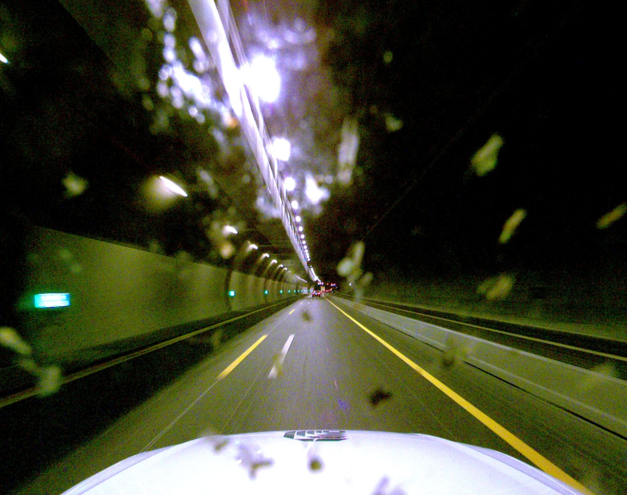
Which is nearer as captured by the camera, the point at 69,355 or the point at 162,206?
the point at 69,355

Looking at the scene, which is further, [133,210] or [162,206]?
[162,206]

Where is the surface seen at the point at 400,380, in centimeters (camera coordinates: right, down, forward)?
(147, 221, 618)

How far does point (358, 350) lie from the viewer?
935cm

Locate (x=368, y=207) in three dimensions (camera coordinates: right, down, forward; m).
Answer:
(4.28, -3.00, 29.85)

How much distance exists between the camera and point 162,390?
224 inches

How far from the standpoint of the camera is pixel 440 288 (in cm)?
3142

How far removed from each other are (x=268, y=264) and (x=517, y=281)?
1103 inches

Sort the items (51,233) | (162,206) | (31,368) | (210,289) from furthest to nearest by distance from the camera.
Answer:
1. (210,289)
2. (162,206)
3. (51,233)
4. (31,368)

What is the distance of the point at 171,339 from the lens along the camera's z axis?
39.9 ft

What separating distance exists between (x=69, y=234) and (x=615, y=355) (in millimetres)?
13090

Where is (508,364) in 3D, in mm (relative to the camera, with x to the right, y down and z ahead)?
(3127, 1856, 5940)

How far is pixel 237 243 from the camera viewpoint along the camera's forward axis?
2514cm

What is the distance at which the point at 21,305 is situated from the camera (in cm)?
808

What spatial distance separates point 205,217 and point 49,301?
8.99 metres

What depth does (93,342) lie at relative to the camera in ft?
33.6

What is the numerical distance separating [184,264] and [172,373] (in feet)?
37.9

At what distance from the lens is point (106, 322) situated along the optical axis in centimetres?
1121

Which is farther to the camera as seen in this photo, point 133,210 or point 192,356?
point 133,210

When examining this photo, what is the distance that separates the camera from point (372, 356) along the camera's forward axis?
834 cm

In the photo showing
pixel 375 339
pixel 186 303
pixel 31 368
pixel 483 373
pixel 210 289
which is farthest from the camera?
pixel 210 289

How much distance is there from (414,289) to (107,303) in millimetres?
32924

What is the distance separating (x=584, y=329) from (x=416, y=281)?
85.5ft
